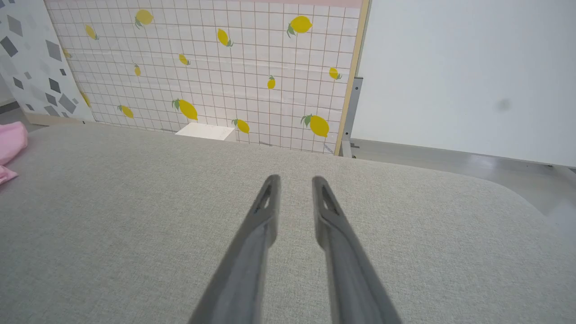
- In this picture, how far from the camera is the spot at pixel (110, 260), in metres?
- 0.228 m
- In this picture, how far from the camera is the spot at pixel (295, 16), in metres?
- 0.724 m
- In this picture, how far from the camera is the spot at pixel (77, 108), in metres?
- 1.111 m
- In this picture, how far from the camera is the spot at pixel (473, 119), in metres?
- 0.949 m
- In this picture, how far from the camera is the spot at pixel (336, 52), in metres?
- 0.757 m
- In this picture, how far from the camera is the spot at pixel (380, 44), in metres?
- 0.867 m
